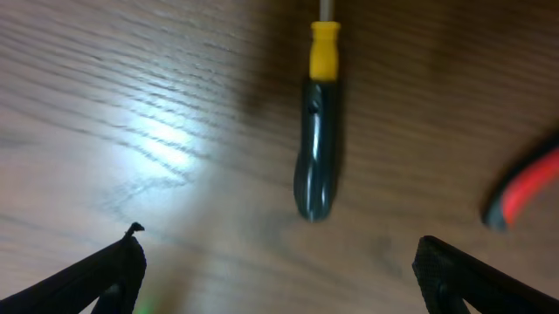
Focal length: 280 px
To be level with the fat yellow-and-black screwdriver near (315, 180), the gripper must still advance 5.1 centimeters.
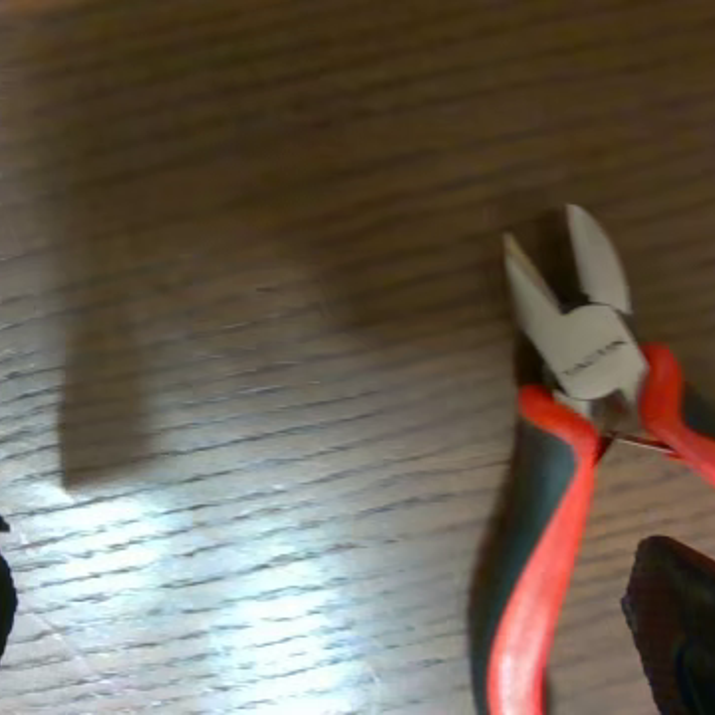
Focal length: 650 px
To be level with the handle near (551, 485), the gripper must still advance 2.0 centimeters.
